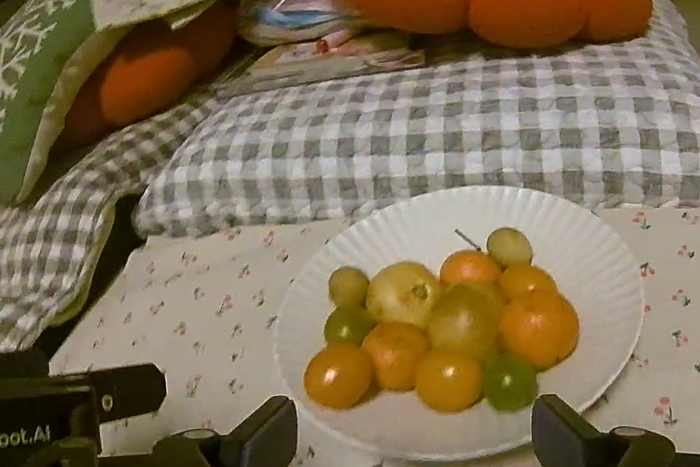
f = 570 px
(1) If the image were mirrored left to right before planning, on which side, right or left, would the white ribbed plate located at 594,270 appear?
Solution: left
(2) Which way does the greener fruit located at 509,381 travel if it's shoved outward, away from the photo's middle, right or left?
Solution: right
